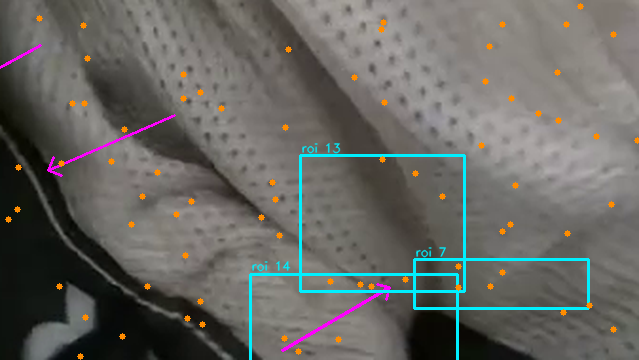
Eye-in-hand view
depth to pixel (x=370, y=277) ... 9.9 centimeters
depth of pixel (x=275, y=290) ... 9.5 centimeters
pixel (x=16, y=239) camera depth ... 9.8 centimeters
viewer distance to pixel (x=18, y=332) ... 9.4 centimeters
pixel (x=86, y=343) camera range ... 8.3 centimeters
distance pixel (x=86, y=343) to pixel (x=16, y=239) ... 2.7 centimeters
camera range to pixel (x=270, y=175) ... 9.1 centimeters
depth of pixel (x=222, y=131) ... 8.8 centimeters
